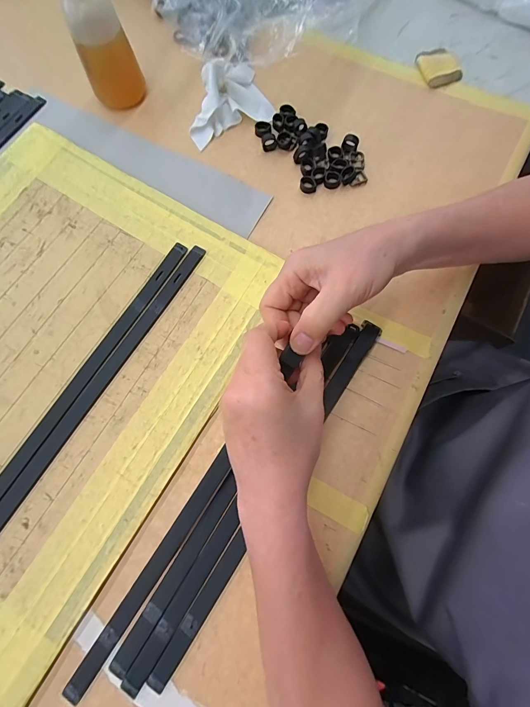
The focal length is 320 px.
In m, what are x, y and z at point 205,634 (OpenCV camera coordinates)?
(-0.049, 0.234, 0.268)

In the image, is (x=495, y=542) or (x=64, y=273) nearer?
(x=495, y=542)

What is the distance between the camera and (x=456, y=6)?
18.49 inches

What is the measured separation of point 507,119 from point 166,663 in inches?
27.05

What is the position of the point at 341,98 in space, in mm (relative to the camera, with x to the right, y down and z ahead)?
(99, -329, 415)

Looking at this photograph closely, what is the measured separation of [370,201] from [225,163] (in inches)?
7.27

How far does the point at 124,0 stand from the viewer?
0.492 m

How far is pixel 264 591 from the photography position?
220mm

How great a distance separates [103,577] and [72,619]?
1.53 inches

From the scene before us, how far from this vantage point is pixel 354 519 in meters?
0.286

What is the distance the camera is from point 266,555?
21.7 cm

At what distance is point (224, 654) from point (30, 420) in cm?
27.6

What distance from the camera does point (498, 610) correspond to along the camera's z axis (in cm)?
19.2

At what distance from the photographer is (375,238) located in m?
0.243

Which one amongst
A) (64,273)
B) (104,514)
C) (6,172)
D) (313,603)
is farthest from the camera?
(6,172)

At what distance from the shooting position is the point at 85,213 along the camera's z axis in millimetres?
381

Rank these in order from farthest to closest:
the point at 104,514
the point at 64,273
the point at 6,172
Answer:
the point at 6,172 → the point at 64,273 → the point at 104,514

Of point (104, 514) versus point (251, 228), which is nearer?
point (104, 514)

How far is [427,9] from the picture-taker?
47.5 cm

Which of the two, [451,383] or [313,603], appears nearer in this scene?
[313,603]

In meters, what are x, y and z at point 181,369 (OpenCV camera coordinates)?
(-0.085, 0.016, 0.326)

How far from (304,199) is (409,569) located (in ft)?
1.313

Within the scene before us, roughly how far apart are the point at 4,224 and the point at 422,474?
0.558m
